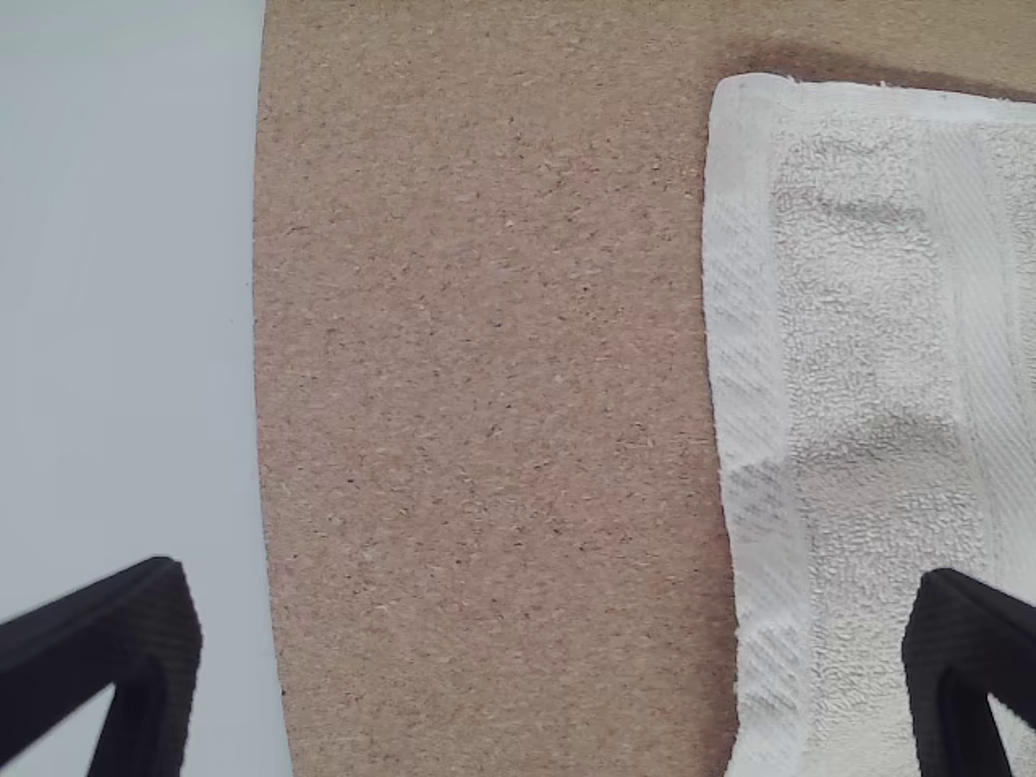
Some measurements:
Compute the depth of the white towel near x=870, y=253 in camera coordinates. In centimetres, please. approx. 21.7 cm
